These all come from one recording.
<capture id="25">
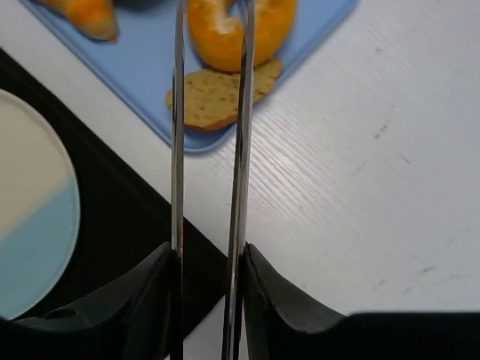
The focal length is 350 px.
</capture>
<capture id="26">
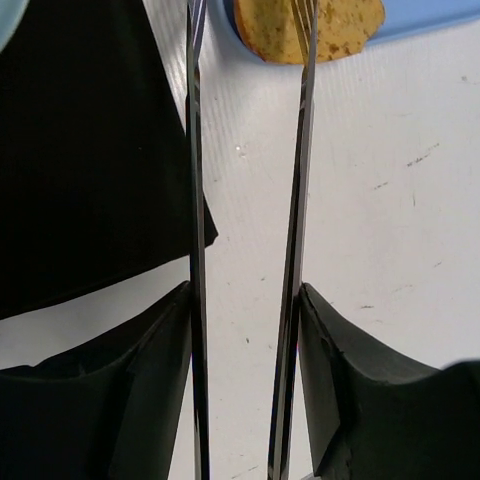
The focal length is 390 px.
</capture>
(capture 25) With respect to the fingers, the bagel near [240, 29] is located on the right.
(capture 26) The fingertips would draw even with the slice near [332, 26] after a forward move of 14.7 cm.
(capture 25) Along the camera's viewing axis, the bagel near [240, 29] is 25.9 cm out.
